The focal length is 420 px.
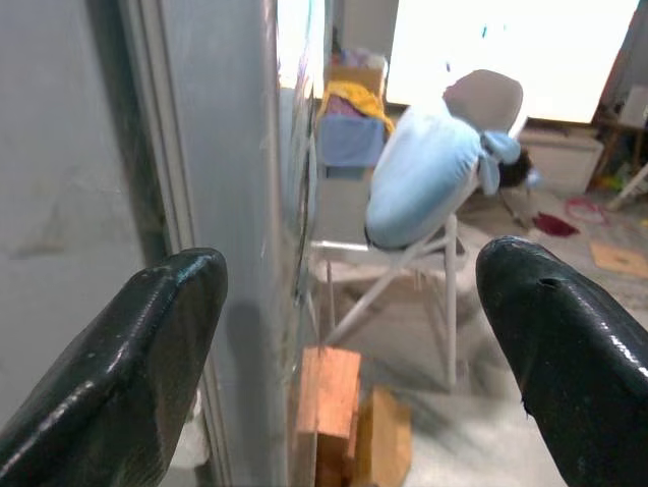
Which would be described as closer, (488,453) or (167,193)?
(167,193)

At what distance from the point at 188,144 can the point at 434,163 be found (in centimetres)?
73.0

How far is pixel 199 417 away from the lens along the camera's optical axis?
8.33 inches

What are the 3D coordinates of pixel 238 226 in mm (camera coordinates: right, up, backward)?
(-28, 6, -139)

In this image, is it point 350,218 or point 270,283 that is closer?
point 270,283

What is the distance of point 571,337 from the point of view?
0.07 metres

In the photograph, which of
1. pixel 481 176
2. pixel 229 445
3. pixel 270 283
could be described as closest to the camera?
pixel 270 283

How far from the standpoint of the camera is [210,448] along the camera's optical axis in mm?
227

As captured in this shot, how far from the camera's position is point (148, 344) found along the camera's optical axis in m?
0.06

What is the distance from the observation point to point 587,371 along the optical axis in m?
0.06

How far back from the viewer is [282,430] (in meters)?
0.22

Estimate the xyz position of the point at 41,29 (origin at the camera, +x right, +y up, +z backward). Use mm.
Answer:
(-71, 54, -105)

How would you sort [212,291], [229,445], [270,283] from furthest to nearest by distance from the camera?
1. [229,445]
2. [270,283]
3. [212,291]

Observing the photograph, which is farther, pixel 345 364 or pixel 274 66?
pixel 345 364

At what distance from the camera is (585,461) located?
66 mm

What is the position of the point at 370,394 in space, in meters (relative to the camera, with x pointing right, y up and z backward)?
(0.108, -0.349, -0.955)

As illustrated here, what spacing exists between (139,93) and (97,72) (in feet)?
0.04

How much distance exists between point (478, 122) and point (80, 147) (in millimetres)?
878

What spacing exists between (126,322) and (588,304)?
75mm

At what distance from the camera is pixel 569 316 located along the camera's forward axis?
0.220 feet

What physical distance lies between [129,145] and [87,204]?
24mm

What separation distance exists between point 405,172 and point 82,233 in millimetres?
797

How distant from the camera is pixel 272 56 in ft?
0.39
